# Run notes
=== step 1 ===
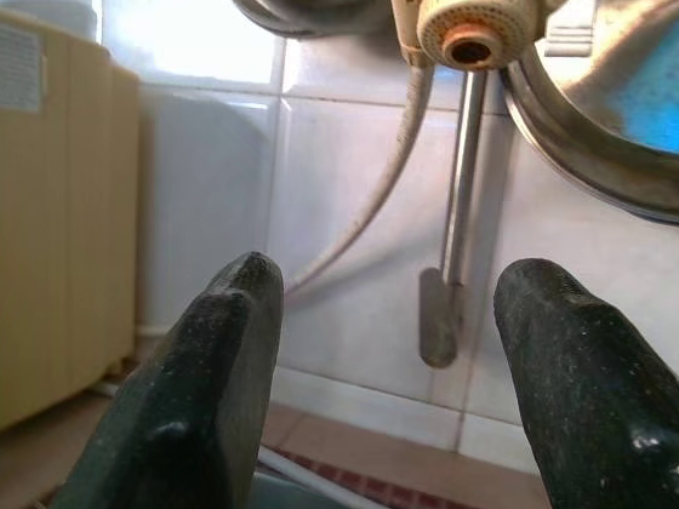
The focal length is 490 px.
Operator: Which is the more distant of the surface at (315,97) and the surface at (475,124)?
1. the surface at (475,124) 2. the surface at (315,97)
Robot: 2
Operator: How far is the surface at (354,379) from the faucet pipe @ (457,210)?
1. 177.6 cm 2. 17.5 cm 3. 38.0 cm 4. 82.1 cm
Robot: 2
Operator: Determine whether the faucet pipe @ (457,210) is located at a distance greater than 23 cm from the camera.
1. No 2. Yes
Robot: 2
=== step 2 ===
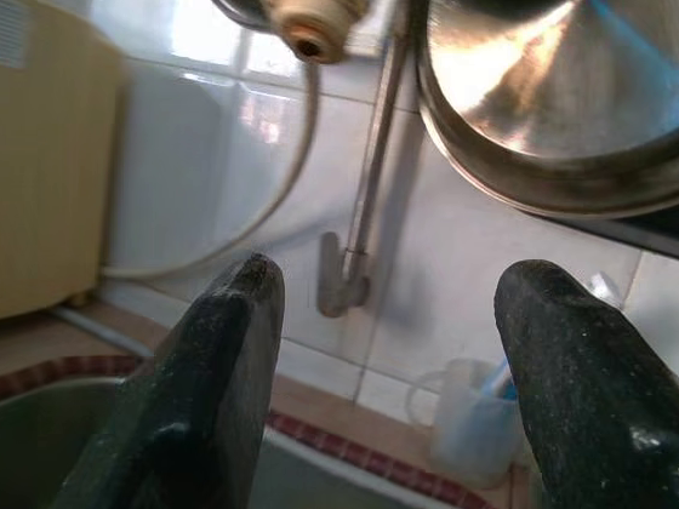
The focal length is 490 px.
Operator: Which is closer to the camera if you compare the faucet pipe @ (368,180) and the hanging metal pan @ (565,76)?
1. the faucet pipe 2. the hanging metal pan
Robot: 2
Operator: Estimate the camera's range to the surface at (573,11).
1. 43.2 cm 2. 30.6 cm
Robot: 2
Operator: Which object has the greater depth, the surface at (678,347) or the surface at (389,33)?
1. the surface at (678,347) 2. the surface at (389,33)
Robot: 1
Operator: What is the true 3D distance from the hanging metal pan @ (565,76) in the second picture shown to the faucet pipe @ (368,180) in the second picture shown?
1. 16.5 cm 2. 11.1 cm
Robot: 1
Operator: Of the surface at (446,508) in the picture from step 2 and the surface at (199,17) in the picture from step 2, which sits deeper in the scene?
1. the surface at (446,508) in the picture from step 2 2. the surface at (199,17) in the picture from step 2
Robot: 2
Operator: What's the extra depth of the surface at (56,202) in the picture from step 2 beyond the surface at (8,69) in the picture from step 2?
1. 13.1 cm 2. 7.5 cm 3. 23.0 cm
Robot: 2
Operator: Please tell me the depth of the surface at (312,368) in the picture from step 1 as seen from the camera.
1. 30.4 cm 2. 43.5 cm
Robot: 2
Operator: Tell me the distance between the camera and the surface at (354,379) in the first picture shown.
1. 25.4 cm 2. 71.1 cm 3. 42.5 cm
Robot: 3
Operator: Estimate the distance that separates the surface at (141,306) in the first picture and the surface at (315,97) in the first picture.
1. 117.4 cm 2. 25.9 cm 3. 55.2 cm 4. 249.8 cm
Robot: 2
